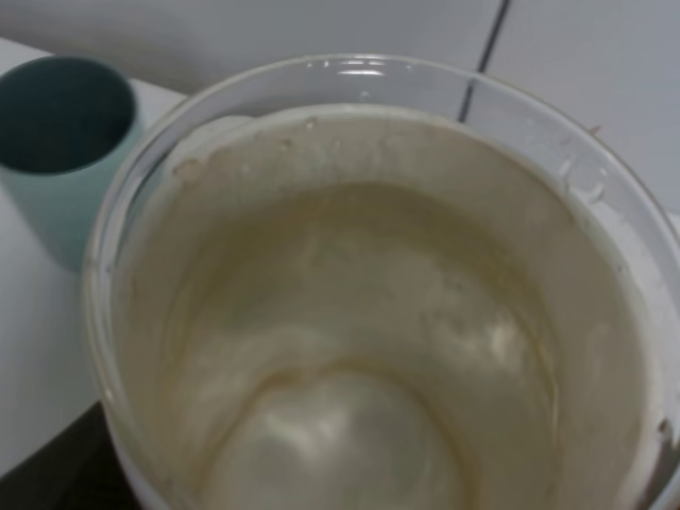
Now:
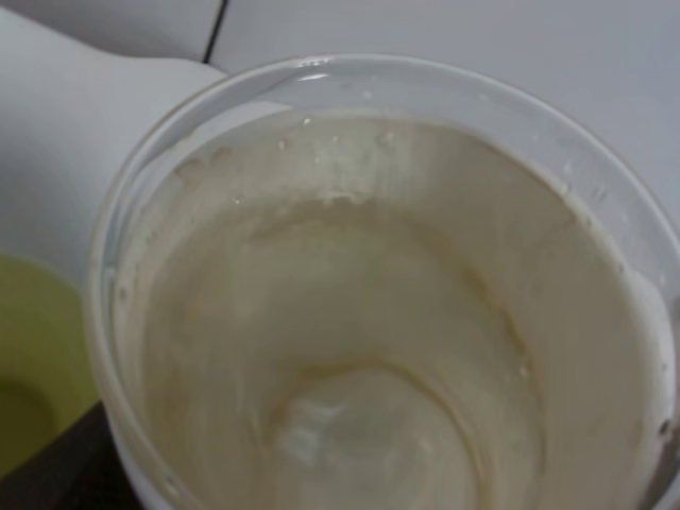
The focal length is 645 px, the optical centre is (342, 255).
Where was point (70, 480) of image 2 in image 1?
on the gripper
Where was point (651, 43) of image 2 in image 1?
out of view
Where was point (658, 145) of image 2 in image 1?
out of view
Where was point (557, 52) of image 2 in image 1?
out of view
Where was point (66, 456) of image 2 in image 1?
on the gripper
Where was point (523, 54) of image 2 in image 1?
out of view
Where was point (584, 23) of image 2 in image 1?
out of view
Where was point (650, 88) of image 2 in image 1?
out of view
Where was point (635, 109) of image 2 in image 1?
out of view
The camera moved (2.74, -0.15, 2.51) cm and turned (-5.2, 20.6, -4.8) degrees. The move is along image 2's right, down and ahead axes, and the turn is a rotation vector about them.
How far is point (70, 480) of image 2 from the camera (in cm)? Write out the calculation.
Same point in image 1: it moves with the camera, so can't triangulate
Estimated depth ≈ 8.0 cm
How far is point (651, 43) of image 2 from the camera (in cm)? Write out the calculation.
Same point in image 1: out of view, so can't triangulate
Estimated depth ≈ 38.1 cm
